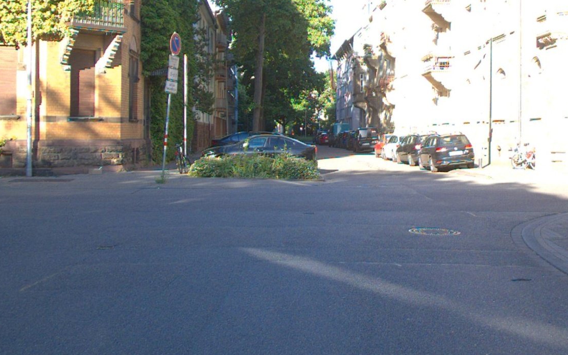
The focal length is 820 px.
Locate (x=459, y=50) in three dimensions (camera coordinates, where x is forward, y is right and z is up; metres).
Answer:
(42.89, 9.33, 6.38)

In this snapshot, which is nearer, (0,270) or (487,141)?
(0,270)

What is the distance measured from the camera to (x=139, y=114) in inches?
1223

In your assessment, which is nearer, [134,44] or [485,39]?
[134,44]

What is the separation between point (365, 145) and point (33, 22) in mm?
38101

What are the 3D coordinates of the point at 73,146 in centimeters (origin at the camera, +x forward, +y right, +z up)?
(2633, -647, 94)

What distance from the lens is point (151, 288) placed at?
792cm

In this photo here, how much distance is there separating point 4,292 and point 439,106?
44.2 metres

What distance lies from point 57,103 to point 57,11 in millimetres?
2666

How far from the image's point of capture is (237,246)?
10451mm

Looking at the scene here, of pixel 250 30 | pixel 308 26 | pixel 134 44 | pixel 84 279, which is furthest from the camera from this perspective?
pixel 250 30

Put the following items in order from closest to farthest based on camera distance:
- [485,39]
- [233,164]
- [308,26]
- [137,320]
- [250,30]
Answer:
[137,320] → [233,164] → [485,39] → [308,26] → [250,30]

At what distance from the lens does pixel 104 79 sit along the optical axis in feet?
89.1

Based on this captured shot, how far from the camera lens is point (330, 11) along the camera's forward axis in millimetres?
49901

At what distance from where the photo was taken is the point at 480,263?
941cm

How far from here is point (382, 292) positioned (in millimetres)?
7539

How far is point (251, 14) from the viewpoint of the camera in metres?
49.9

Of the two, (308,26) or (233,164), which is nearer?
(233,164)

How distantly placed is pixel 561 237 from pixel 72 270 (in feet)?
21.2

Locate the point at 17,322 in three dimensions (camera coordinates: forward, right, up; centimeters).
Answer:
(674, -205, -106)

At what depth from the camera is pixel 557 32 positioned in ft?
90.9

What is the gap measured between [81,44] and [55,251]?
17.1 m

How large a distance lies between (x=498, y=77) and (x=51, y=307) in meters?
30.6
